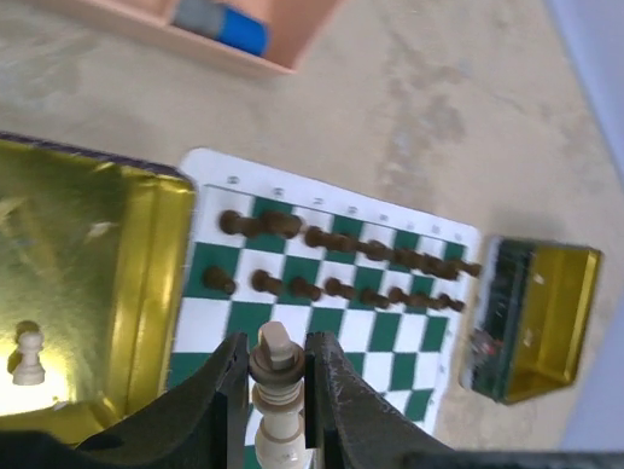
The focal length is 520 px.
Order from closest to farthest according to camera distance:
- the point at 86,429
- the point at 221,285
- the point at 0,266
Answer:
the point at 0,266 < the point at 86,429 < the point at 221,285

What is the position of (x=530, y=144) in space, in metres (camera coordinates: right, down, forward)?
(0.239, -0.098, 0.570)

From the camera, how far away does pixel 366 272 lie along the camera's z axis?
43.6cm

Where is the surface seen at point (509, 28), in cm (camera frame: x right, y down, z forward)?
(19.4, -20.1, 51.2)

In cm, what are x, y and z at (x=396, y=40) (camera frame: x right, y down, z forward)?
(6.7, -15.4, 41.9)

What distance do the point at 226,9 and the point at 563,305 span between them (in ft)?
1.759

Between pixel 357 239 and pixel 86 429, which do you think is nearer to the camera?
pixel 86 429

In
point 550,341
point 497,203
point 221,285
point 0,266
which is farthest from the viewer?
point 550,341

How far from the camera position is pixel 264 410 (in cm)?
14.4

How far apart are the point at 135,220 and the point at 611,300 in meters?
0.756

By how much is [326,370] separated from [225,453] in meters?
0.033

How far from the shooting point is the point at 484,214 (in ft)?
1.754

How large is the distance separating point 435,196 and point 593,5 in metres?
0.287

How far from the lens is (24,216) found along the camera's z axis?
26.5cm

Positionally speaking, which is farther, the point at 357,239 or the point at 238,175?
the point at 357,239

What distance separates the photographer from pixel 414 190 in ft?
1.512

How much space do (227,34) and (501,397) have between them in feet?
1.405

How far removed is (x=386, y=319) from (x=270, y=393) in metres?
0.335

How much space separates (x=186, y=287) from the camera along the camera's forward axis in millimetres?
332

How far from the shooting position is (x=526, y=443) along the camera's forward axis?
2.254ft

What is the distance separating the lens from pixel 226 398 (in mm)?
93

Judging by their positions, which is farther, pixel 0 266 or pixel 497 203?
pixel 497 203

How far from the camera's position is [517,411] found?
0.653 m
